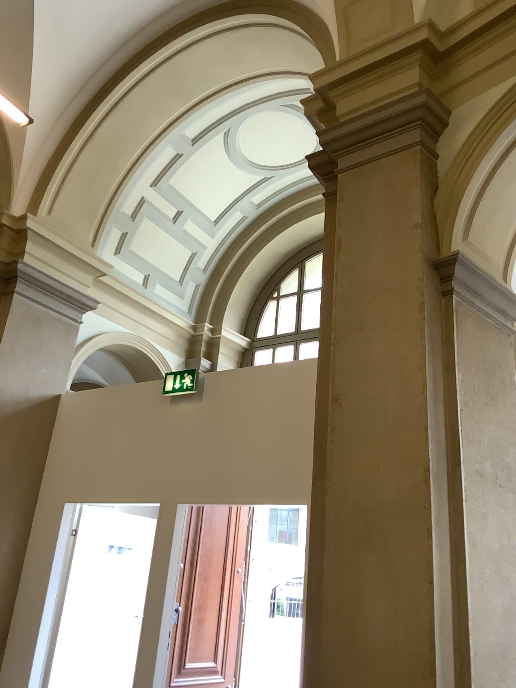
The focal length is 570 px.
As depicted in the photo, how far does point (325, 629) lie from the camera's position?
8.98ft

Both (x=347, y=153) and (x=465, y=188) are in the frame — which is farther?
(x=347, y=153)

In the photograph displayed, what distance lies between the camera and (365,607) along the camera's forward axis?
2604 mm

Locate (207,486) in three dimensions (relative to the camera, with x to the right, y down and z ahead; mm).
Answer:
(-418, 1156, 4586)

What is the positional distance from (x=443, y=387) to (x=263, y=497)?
6.21ft

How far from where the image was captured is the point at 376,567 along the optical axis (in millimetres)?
2645

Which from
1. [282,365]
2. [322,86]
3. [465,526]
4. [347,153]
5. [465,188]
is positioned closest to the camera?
[465,526]

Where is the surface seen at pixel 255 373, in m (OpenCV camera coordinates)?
(-0.03, 0.26, 4.75)

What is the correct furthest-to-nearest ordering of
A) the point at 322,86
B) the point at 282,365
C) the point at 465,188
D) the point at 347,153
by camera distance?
the point at 282,365
the point at 322,86
the point at 347,153
the point at 465,188

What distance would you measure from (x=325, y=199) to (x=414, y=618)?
2435mm

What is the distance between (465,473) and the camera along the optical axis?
288 cm

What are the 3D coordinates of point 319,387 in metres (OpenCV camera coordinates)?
(0.34, 0.25, 3.20)

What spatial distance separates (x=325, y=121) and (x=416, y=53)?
27.1 inches

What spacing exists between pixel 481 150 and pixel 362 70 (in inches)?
40.8

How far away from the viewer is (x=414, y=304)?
3.05 meters

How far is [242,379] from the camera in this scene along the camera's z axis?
481cm

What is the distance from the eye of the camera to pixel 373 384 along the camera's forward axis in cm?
301

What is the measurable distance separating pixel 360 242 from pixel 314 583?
1910 mm

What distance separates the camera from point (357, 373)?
3092 millimetres

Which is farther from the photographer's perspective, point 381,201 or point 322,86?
point 322,86

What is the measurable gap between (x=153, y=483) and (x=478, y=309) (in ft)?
9.96

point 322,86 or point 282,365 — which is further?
point 282,365

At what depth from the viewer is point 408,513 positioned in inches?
105
